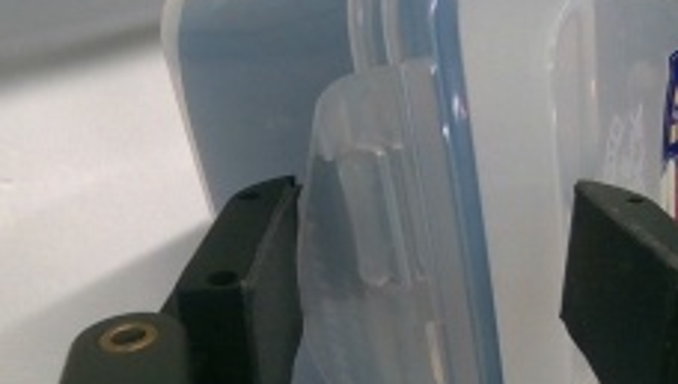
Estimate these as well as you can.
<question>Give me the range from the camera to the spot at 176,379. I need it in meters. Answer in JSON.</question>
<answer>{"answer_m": 0.069}</answer>
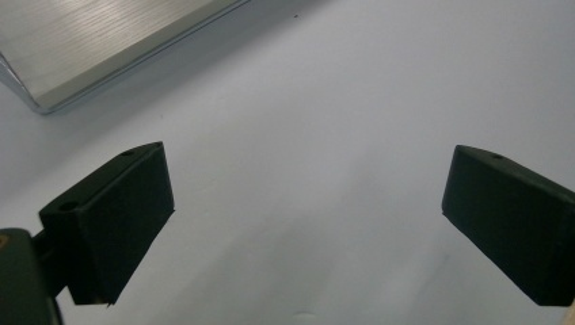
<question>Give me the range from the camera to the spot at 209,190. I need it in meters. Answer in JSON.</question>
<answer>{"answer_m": 0.152}</answer>
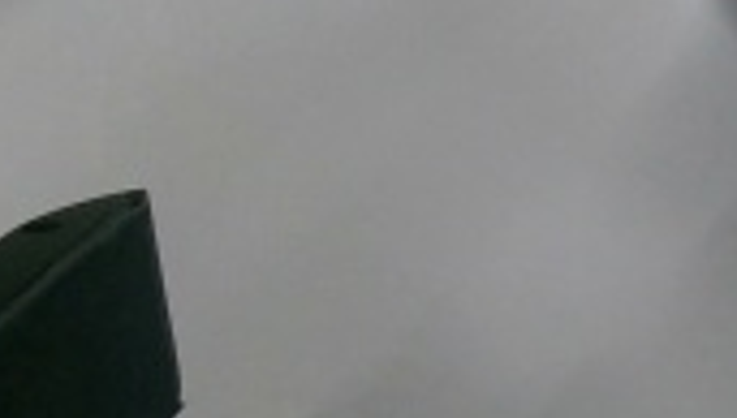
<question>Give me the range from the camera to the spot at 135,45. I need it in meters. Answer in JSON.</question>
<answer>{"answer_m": 0.168}</answer>
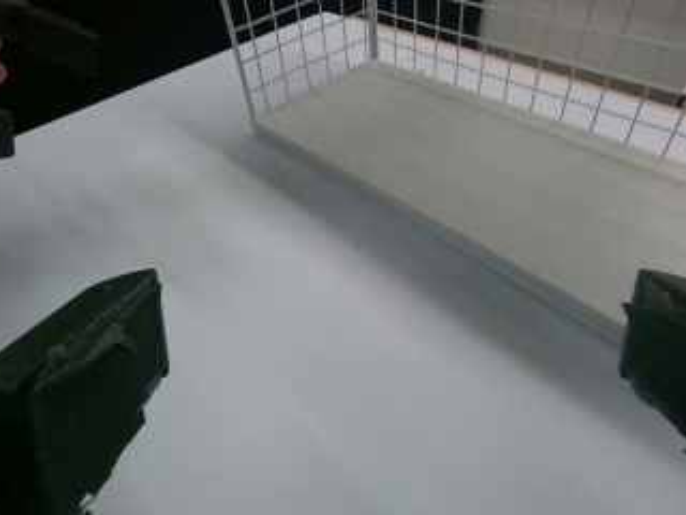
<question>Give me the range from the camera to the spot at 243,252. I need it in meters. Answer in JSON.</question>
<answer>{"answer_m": 0.316}</answer>
